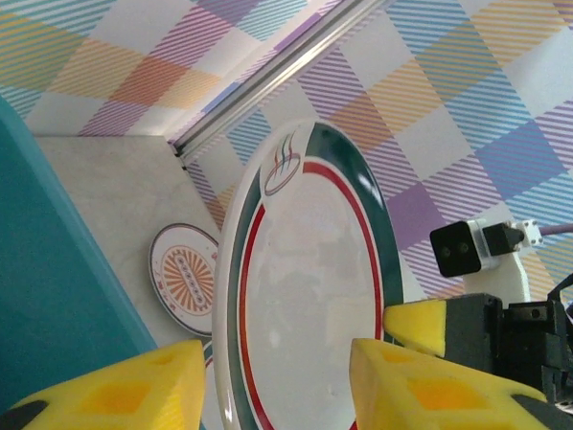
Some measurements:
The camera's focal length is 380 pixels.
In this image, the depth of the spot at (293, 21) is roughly 573 mm.
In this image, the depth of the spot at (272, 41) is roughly 595 mm.
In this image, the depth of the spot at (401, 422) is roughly 59 mm.
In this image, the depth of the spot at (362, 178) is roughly 230 mm.
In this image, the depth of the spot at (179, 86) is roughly 564 mm.
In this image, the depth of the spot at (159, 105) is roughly 585 mm.
